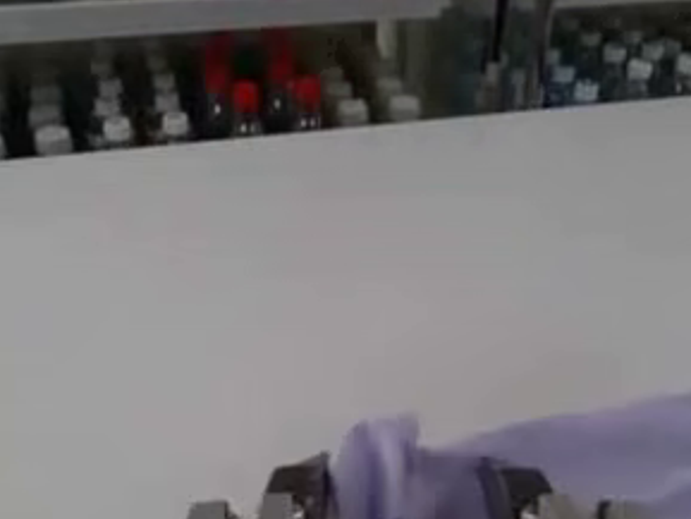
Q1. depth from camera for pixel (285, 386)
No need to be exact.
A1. 10 in

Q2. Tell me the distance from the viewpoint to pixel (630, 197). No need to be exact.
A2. 15 in

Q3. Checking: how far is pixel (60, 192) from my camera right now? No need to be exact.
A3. 14 in

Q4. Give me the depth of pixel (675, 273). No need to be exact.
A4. 13 in

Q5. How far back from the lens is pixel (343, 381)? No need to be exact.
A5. 10 in

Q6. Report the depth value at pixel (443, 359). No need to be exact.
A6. 11 in

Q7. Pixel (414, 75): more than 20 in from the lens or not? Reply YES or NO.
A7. YES

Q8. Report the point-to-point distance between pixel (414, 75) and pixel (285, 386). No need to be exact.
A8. 37 in

